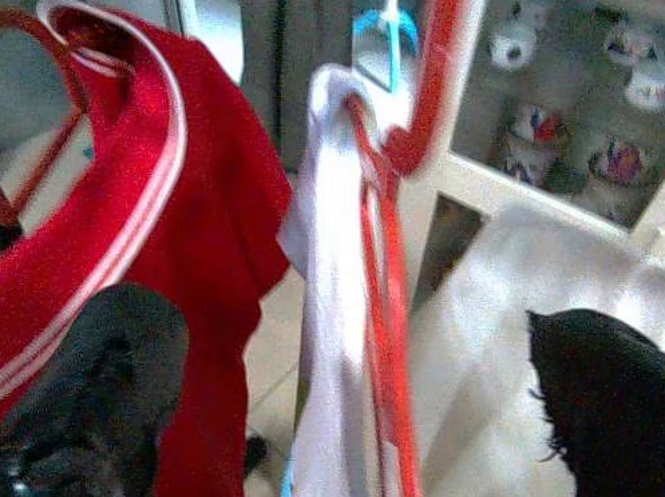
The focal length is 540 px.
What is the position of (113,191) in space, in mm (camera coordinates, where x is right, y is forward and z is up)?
(-92, 224, 24)

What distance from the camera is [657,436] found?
70 mm

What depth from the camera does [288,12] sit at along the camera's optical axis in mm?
1063

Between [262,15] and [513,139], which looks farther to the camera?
[262,15]

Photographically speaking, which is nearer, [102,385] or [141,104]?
[102,385]

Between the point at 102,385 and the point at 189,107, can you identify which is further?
the point at 189,107

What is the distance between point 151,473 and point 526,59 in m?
0.738

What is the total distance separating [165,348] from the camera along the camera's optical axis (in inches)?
3.37

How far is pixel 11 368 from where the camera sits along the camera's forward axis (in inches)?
6.47

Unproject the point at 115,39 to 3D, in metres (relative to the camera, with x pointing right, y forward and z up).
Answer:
(-0.104, 0.260, 0.101)

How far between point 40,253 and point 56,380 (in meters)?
0.141

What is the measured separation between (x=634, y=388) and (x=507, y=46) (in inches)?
27.15

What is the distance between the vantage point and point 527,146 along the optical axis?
0.788 metres

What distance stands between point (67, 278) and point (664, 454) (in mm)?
187

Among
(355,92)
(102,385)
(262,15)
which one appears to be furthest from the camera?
(262,15)

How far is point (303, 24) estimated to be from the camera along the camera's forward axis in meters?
1.056

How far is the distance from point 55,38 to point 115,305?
21.1 centimetres

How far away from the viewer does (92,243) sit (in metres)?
0.207

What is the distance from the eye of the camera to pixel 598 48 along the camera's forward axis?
699 mm

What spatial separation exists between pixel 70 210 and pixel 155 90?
7.8 cm

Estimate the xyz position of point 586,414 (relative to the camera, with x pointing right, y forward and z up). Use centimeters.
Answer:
(3.9, 8.3, -2.6)

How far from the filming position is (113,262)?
0.207 meters

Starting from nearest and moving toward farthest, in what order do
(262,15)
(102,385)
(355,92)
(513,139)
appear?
(102,385), (355,92), (513,139), (262,15)
